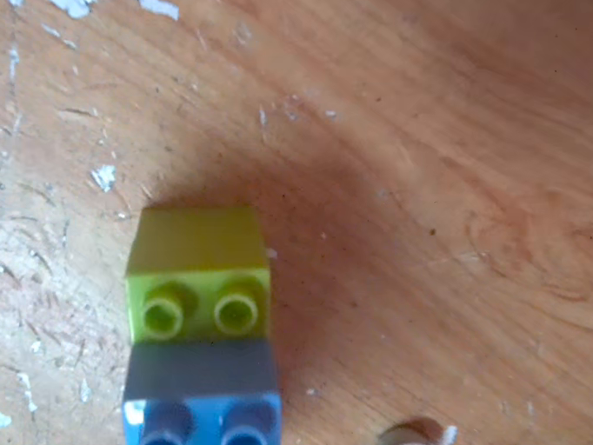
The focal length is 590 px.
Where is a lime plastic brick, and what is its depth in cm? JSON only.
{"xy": [196, 280], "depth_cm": 12.5}
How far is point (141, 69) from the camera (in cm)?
14.7
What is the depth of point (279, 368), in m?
0.180
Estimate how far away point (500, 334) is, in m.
0.176
